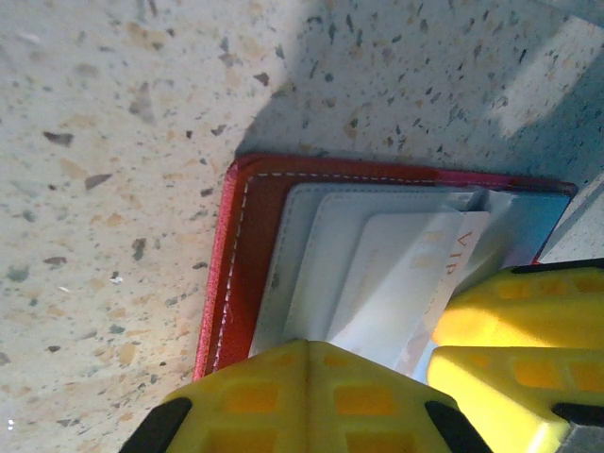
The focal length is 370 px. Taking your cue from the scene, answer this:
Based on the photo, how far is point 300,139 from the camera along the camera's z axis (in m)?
0.07

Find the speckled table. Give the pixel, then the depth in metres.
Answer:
[114,142], 0.053 metres

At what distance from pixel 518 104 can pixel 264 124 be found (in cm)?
8.3

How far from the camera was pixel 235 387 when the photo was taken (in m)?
0.07

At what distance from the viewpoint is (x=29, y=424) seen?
0.225 feet

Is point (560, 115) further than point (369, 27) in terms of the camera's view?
Yes

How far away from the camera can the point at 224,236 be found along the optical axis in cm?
6.8

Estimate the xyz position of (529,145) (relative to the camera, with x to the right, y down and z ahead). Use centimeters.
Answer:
(7.7, -2.7, 12.3)

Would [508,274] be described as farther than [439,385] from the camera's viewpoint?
Yes

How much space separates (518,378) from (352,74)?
9.0 centimetres

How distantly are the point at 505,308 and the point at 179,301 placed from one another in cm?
10.8

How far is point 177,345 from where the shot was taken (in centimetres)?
8.0

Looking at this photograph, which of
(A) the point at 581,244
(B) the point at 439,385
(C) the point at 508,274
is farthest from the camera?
(A) the point at 581,244

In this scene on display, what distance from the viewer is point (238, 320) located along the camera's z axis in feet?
0.26

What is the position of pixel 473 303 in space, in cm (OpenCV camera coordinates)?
(6.1, 2.7, 12.9)

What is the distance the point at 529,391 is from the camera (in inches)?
3.66

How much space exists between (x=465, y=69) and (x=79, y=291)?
0.306 feet

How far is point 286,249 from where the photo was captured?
7.6 cm
